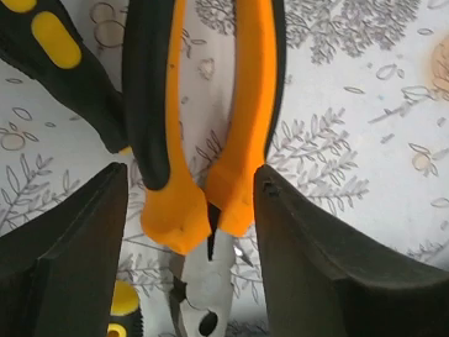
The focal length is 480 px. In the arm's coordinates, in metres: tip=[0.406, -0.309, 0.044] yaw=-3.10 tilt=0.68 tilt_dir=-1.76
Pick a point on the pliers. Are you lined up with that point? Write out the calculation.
Pliers: pixel (193, 220)
Going straight down, the gripper lands at: (185, 169)
Gap right in the picture ~ 0.003 m
Gap up in the picture ~ -0.018 m
Picture right, in the arm's axes = (cos(yaw), sin(yaw)) = (cos(-3.10), sin(-3.10)) = (-0.999, -0.042)
Picture up, in the arm's axes = (-sin(yaw), cos(yaw)) = (0.042, -0.999)
Move = gap right * picture right + gap up * picture up = 0.003 * (-0.999, -0.042) + (-0.018) * (0.042, -0.999) = (-0.004, 0.018) m
Target = tip + move = (0.406, -0.309) + (-0.004, 0.018) = (0.402, -0.291) m
Distance to move = sqrt((-0.004)**2 + 0.018**2) = 0.018 m
Lined up (within 0.02 m)? 0.018 < 0.02, so yes
